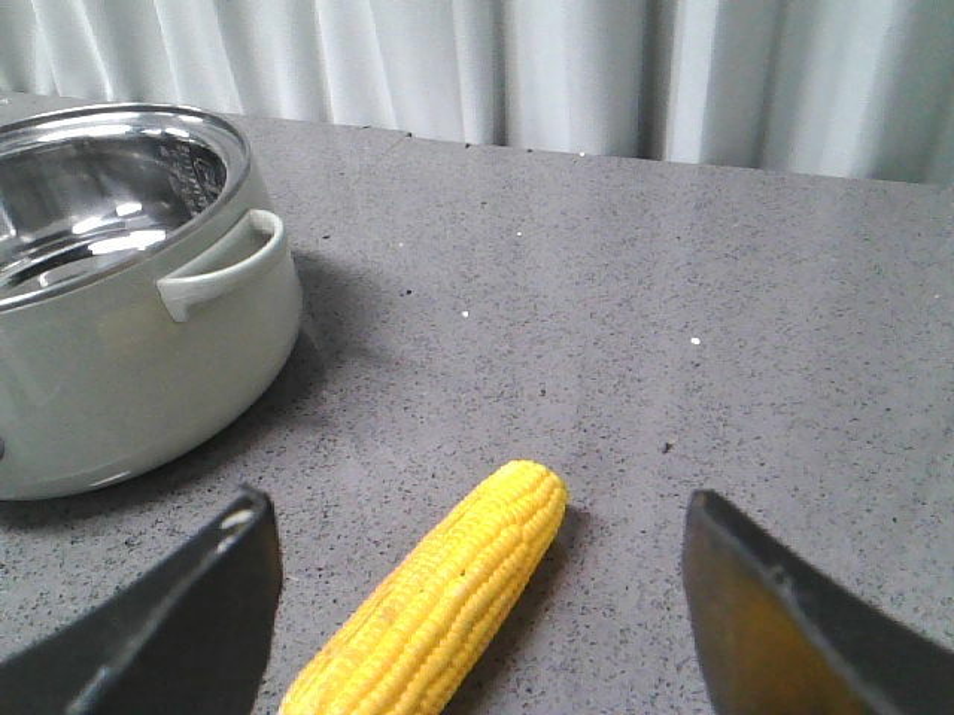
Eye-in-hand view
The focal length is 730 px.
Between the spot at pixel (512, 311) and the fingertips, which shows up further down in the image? the fingertips
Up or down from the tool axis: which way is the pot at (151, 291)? down
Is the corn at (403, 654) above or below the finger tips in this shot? below
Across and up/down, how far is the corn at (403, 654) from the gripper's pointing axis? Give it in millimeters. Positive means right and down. -28, 130
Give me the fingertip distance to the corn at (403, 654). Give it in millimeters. 174
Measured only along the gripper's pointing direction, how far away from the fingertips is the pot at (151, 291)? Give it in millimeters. 232
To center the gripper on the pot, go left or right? left
